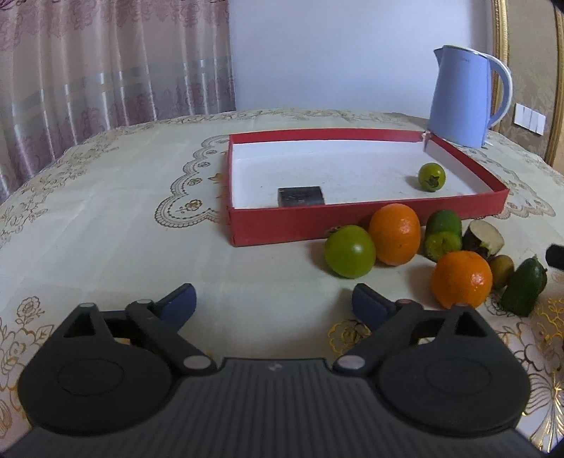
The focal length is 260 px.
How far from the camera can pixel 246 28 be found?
1.015 metres

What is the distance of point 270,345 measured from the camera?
0.427 feet

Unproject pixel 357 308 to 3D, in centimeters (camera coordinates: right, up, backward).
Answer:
(4.5, -4.6, -13.2)

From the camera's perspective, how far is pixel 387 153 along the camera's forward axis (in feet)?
1.160

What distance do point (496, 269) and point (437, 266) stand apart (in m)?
0.059

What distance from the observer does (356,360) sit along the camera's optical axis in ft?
0.198

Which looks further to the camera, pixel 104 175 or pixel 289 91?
pixel 289 91

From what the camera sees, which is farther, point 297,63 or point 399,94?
point 297,63

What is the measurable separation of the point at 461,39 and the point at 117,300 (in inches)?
51.19

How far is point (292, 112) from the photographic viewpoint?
0.586 metres

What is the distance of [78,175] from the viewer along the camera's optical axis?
34.1cm

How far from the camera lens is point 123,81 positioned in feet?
2.436

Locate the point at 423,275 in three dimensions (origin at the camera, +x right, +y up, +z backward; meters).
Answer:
(0.108, -0.038, -0.167)

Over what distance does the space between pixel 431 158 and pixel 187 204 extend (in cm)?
35.6

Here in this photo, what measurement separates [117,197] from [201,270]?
17.7cm

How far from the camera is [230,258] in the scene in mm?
189

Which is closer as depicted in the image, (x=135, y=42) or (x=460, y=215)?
(x=460, y=215)

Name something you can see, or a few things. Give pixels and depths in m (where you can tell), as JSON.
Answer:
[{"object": "blue kettle", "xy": [465, 97], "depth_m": 0.406}, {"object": "small green fruit", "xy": [431, 177], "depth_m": 0.253}, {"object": "red tray", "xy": [366, 220]}, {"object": "lace tablecloth", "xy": [105, 218]}]
